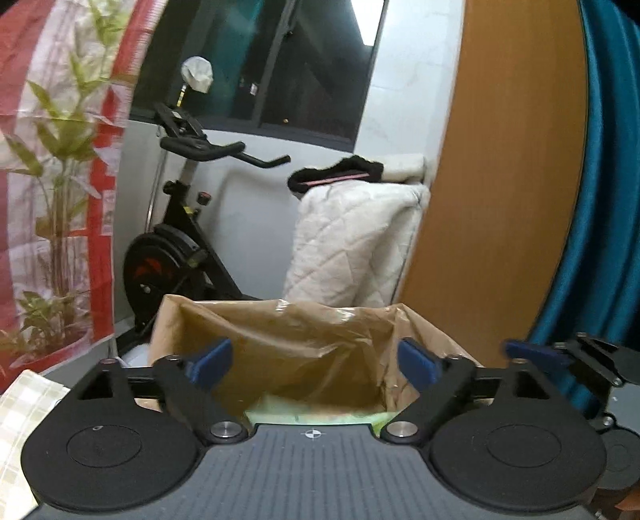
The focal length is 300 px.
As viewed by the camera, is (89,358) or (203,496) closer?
(203,496)

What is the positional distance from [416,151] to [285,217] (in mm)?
589

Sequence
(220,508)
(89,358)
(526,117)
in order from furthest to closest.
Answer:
(89,358)
(526,117)
(220,508)

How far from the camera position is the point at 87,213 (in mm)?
684

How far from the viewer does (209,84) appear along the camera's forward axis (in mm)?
1251

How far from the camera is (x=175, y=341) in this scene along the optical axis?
25.1cm

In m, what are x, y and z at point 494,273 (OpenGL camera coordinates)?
(0.345, -0.009, -0.507)

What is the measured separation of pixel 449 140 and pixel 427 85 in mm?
678

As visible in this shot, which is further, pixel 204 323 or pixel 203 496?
pixel 204 323

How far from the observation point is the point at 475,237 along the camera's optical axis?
502mm

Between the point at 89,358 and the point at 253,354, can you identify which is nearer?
the point at 253,354

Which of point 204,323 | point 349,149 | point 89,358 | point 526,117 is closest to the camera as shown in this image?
point 204,323

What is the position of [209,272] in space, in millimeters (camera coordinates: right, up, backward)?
(-397, -15, -1057)

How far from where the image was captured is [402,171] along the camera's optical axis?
75.8 centimetres

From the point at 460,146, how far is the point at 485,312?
12.88 inches

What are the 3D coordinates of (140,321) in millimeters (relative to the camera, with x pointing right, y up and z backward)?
(-795, -240, -1164)

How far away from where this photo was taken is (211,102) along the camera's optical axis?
135.1 cm

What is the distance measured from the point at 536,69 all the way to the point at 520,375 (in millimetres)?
652

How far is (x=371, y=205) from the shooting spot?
697 millimetres

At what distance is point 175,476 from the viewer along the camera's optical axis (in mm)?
41

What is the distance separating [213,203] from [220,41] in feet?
3.33

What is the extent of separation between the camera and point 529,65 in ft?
1.24

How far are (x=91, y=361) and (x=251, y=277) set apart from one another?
2.584 ft
